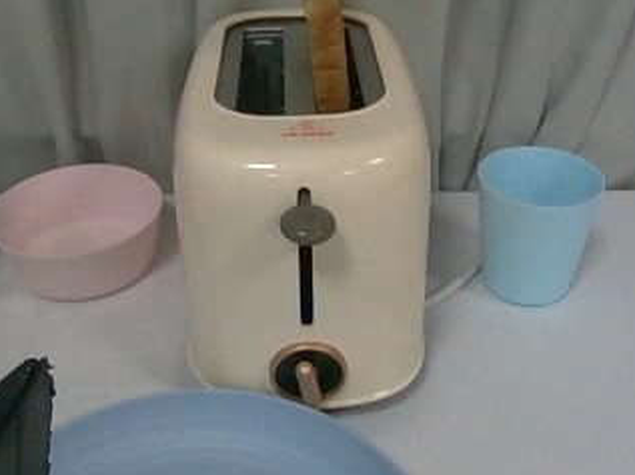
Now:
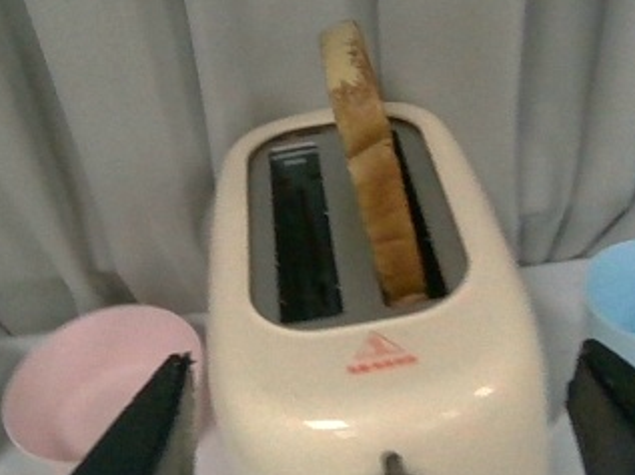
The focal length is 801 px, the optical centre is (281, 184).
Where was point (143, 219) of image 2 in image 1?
[129, 86]
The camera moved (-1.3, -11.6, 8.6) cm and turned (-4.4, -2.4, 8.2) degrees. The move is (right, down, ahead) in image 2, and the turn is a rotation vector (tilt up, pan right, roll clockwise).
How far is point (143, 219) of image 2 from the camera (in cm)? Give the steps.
Match in image 1: (129, 86)
Lens distortion: small
With the camera's turn undone = (129, 86) rotated by (4.4, 2.4, -8.2) degrees = (145, 45)
Shift in y = 45 - 219 = -174 px
Pixels from centre = 45 - 184 = -139 px
Depth = (focal length · move down - pixels from centre · move ahead) / shift = (801 · (-11.6) - (-139) · 8.6) / (-174) = (-9291.6 - (-1195.4)) / (-174) = -8096.2 / (-174) = 46.5 cm
